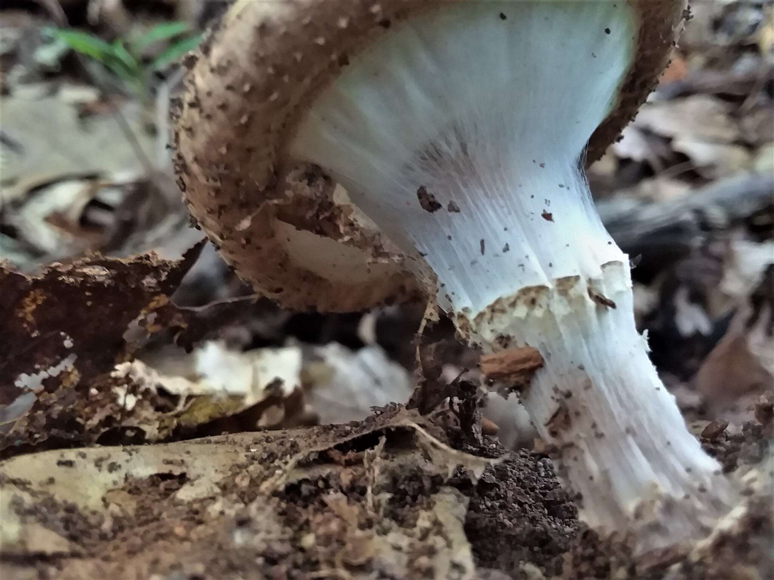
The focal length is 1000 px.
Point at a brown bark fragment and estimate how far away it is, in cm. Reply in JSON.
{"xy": [512, 366], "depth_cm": 11.5}
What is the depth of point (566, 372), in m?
0.115
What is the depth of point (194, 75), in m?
0.114
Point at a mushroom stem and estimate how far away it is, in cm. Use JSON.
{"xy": [609, 410], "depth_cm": 11.3}
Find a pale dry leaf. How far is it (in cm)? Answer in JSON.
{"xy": [352, 382], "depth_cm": 20.0}
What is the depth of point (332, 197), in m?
0.120
